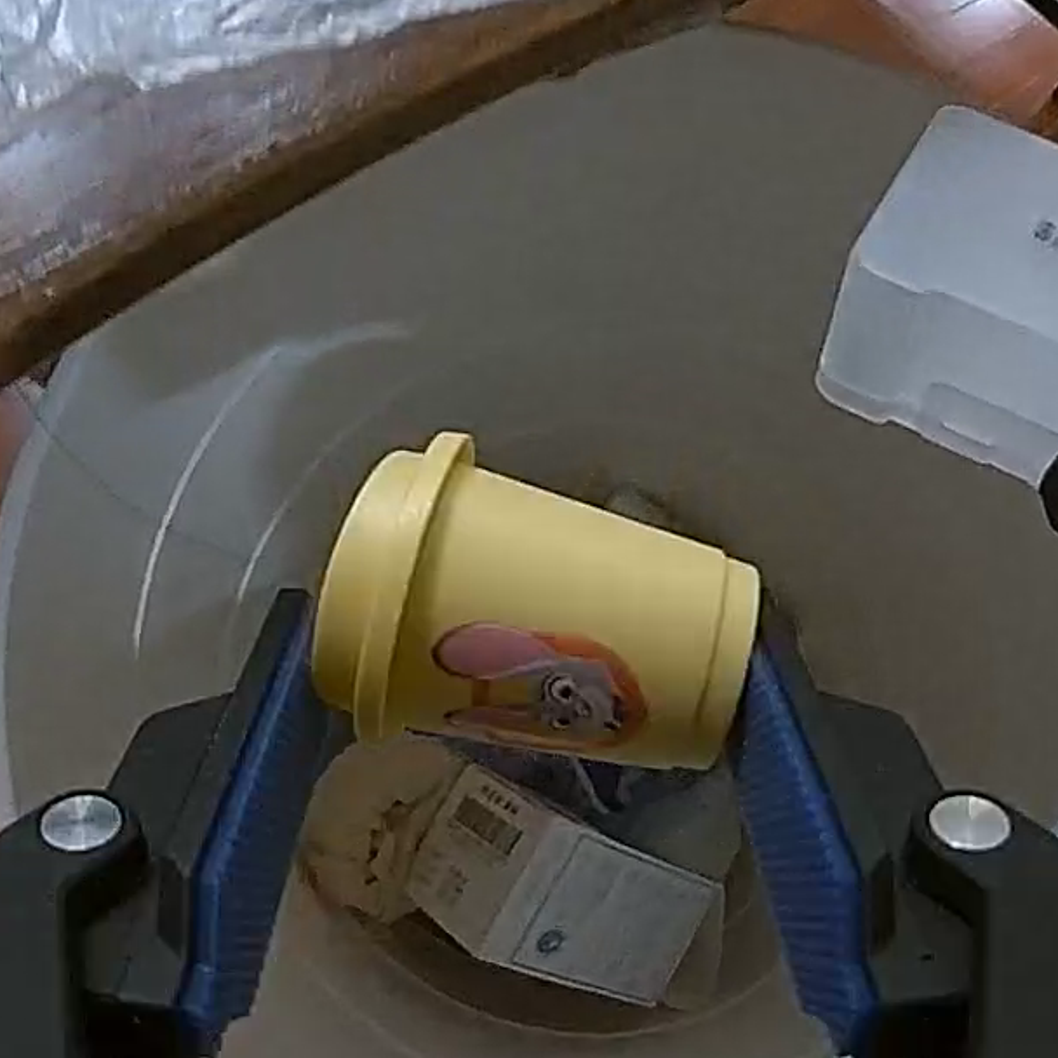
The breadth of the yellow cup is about 26 mm.
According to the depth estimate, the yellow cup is 102 mm from the camera.
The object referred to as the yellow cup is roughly 42 mm long.
